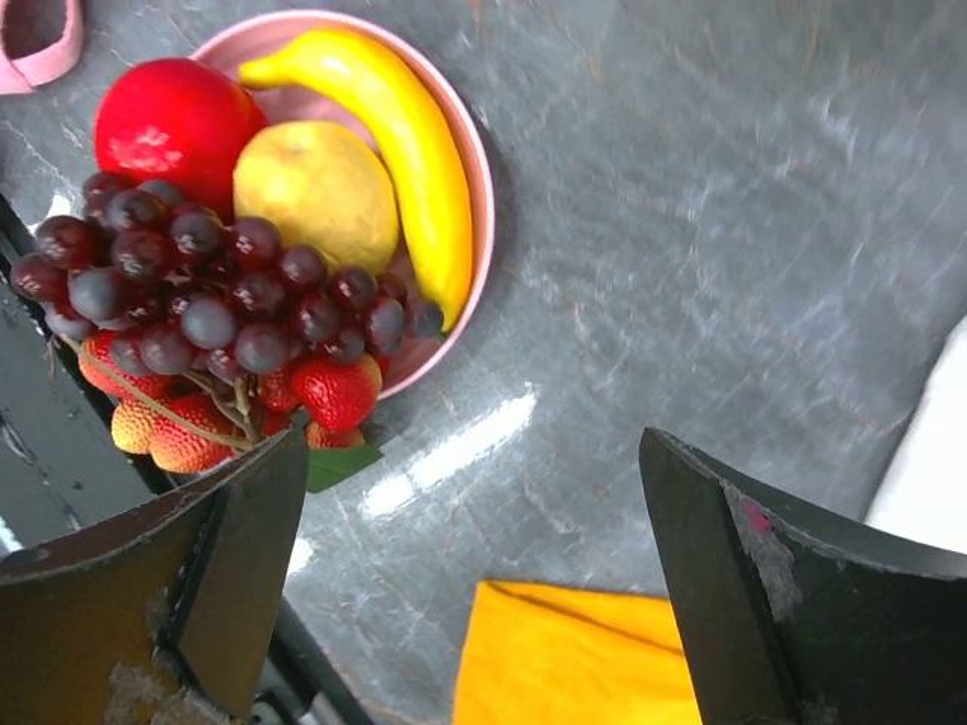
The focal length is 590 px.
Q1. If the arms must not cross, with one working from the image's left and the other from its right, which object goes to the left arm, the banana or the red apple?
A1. the red apple

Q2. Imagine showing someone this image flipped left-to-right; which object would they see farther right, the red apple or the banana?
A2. the red apple

